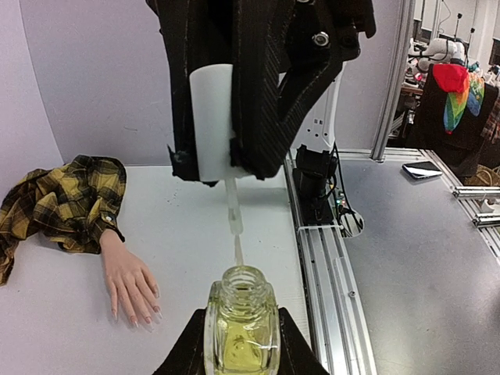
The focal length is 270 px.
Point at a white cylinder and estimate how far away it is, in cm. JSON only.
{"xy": [211, 81], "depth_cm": 6.4}
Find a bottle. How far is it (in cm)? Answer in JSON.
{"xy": [242, 318], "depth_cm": 7.7}
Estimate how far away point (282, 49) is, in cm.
6.9
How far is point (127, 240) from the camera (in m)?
0.542
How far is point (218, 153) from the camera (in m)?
0.066
